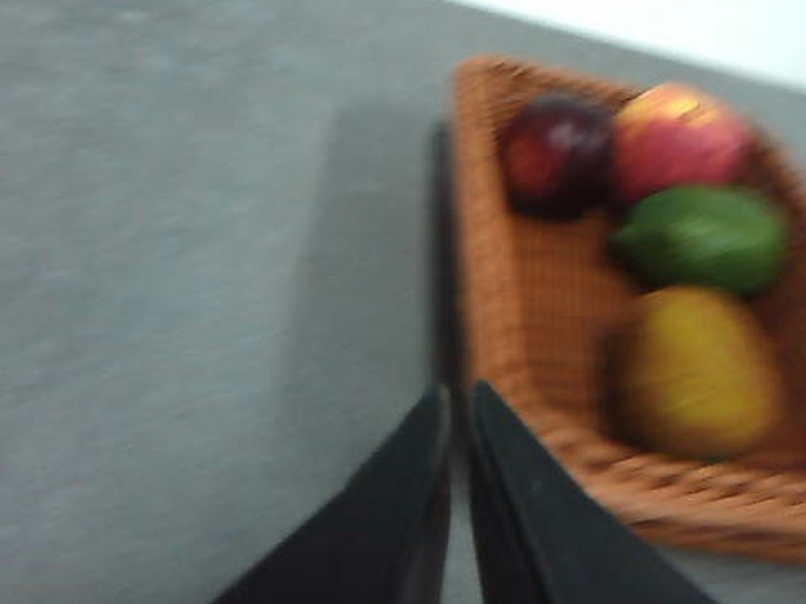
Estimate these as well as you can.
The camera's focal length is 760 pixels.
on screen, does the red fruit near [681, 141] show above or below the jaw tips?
Above.
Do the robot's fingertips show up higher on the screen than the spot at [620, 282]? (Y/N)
N.
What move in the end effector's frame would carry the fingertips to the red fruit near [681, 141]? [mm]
112 mm to the right / 26 mm down / 276 mm forward.
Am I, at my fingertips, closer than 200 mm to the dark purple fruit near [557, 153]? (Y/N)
N.
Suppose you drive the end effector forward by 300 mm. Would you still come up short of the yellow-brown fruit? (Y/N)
N.
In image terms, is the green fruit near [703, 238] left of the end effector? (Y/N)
N.
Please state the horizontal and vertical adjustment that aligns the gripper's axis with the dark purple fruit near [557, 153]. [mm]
48 mm to the right / 30 mm down.
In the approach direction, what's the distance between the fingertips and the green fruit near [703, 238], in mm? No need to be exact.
224 mm.
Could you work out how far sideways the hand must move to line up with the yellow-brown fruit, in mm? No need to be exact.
84 mm to the right.
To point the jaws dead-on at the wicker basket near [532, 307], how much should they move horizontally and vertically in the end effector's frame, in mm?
32 mm to the right / 86 mm down.
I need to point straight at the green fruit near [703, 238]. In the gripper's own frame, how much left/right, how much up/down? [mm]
112 mm to the right / 60 mm down.
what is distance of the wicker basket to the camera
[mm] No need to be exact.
346 mm.
